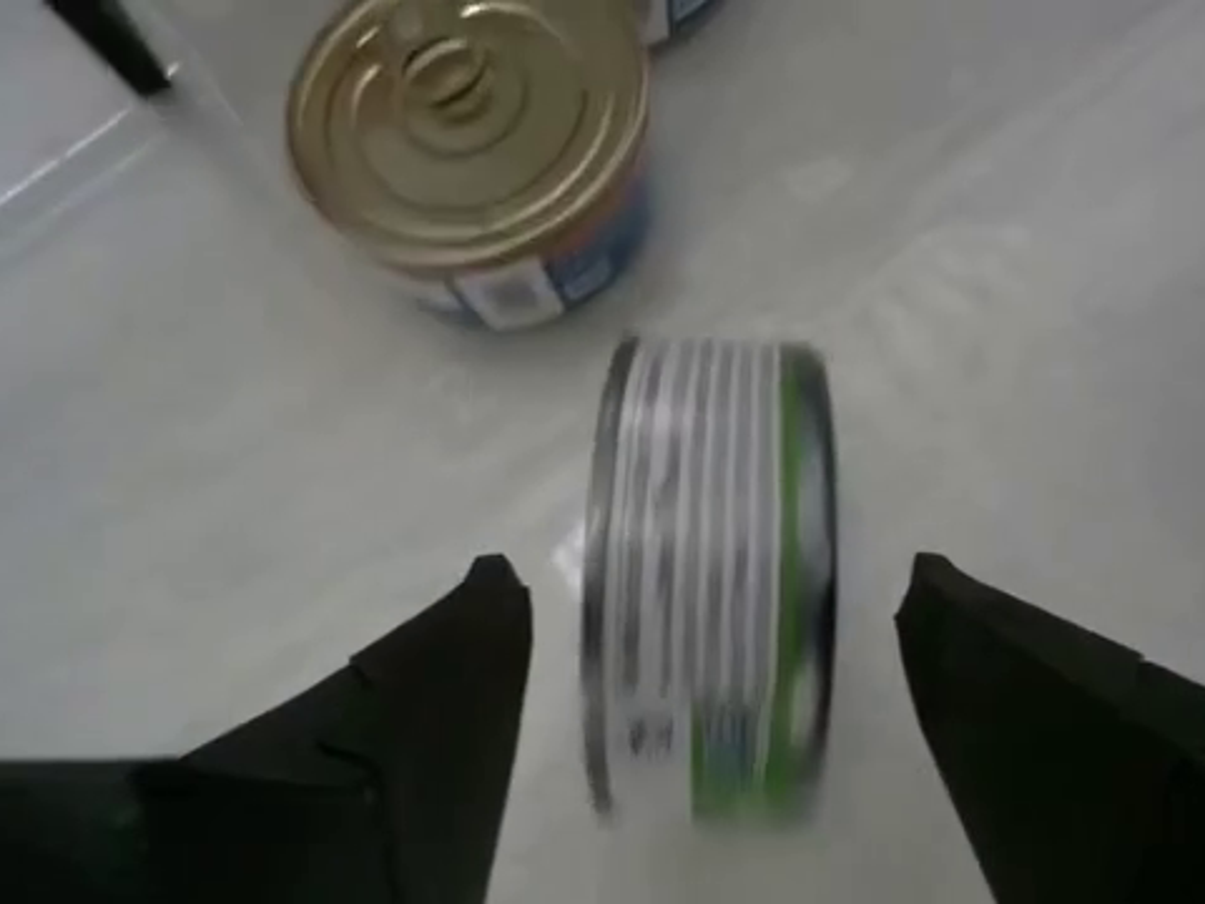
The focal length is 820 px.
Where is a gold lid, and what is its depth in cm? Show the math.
Position in the image: (465, 99)
Edge pixels: (289, 134), (641, 134)
Apparent size = 641 - 289 = 352 px
Real size ~ 8.2 cm
Depth = focal length * real size / apparent size = 820 * 8.2 / 352 = 19.1 cm
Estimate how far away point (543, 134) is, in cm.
18.2
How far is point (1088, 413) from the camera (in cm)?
19.4
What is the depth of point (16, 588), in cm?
21.8
